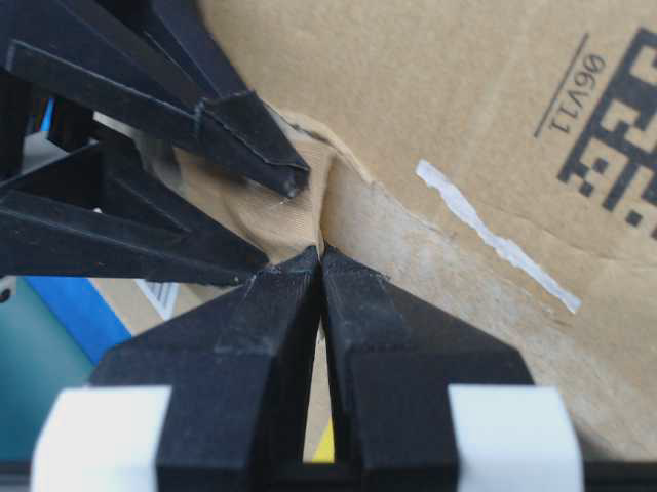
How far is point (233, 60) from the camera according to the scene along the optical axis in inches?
7.21

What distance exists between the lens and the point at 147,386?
0.069 meters

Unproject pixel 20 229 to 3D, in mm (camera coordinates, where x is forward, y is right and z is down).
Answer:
(143, -66, -3)

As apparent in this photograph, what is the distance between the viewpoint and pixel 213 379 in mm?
70

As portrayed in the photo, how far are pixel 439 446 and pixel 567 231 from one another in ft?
0.232

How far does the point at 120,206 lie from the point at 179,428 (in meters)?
0.125

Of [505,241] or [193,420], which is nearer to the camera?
[193,420]

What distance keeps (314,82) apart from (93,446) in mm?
119

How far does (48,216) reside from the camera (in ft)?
0.481

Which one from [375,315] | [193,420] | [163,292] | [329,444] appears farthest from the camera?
[163,292]

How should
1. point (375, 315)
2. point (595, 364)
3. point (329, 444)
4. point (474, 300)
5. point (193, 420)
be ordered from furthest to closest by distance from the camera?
point (329, 444), point (474, 300), point (595, 364), point (375, 315), point (193, 420)

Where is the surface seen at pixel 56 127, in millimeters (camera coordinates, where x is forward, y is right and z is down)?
(181, -73, -32)

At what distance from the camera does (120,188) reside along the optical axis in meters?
0.176

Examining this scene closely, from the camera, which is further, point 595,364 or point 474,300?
point 474,300

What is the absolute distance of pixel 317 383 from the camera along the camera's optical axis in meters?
0.192

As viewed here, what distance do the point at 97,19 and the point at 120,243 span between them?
49 mm

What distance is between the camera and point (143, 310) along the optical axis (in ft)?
0.867

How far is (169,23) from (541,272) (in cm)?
10.9

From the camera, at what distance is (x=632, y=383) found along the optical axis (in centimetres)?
11.7

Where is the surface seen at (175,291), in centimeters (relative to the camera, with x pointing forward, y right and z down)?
(24.2, -5.4, 1.9)

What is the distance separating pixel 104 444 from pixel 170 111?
3.62 inches

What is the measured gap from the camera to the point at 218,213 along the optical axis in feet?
0.635

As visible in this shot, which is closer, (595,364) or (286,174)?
(595,364)
